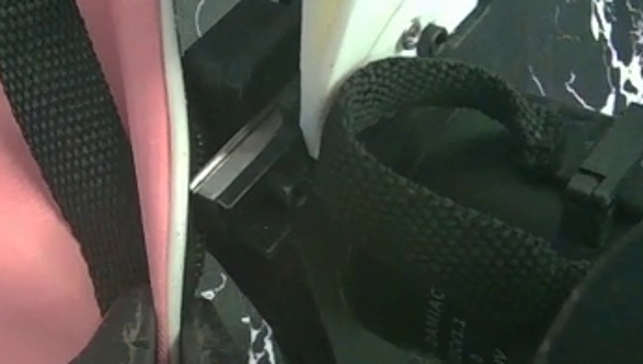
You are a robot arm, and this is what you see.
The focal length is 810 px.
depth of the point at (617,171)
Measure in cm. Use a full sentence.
The estimated depth of the point at (617,171) from the camera is 14.1 cm.

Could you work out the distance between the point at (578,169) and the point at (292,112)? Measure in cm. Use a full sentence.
The 3D distance between the point at (578,169) and the point at (292,112) comes to 5.0 cm.

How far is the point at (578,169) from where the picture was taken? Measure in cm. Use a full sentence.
The range from the camera to the point at (578,169) is 14.2 cm.

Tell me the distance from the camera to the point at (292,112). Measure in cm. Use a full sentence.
In this image, the depth of the point at (292,112) is roughly 15.3 cm.

